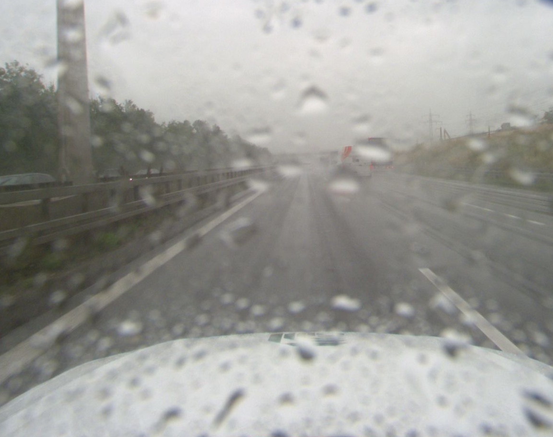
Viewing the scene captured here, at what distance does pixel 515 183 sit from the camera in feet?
85.6

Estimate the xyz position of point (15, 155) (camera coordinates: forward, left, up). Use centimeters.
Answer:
(4638, 2547, 637)

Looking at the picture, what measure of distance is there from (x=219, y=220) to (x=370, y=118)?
40.1 metres

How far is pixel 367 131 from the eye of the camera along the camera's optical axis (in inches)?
1938

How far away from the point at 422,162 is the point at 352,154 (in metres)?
22.4

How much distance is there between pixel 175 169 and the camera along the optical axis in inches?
796

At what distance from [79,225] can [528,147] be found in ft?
119

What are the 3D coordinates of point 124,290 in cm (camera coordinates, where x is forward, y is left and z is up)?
(576, 178, -80)

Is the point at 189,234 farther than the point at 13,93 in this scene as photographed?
No

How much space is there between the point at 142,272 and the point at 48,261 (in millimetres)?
1532

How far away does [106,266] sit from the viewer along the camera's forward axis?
11.5 meters

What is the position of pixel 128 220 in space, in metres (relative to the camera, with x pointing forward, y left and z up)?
(11.73, 3.62, 0.02)

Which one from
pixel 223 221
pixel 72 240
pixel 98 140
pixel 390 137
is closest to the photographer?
pixel 72 240

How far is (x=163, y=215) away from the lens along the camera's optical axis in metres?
12.5

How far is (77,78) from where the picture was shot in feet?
37.4

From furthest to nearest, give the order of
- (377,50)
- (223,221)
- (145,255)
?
(223,221), (377,50), (145,255)

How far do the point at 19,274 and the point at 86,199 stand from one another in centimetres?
258

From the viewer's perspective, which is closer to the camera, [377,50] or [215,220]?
[377,50]

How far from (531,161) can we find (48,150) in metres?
48.9

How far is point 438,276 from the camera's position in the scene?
596cm

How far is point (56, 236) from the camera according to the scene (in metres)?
7.34

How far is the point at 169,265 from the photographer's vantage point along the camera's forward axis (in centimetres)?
724
